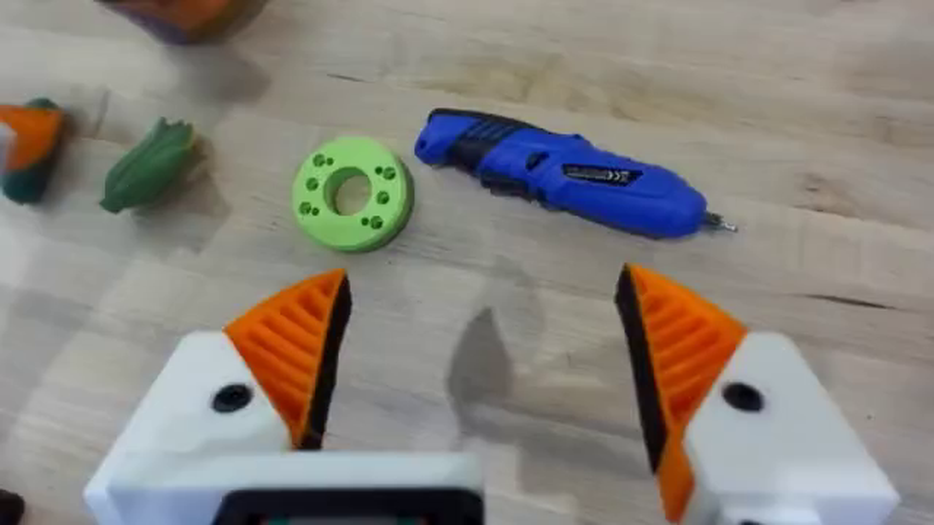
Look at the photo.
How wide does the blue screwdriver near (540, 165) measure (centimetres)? It measures about 4.9 cm.
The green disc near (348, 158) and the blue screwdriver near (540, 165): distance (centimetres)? I'd say 14.7 cm.
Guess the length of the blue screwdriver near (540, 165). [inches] 8.7 in or so.
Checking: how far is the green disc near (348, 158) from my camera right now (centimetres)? It's about 40.5 cm away.
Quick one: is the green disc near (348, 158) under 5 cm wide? no
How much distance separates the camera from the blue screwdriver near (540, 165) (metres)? I'd estimate 0.363 m.
